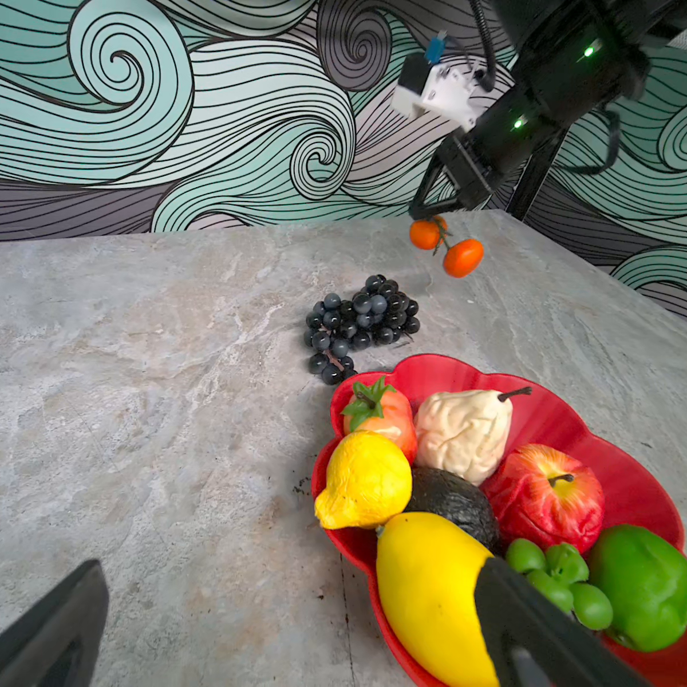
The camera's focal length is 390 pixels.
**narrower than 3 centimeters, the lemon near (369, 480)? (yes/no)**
no

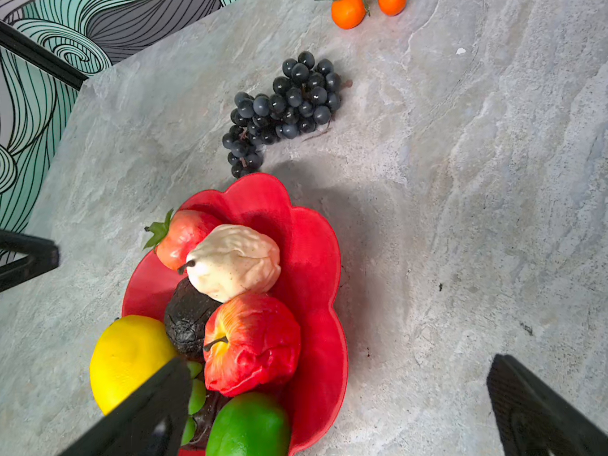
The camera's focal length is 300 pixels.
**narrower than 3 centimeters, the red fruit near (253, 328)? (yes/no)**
no

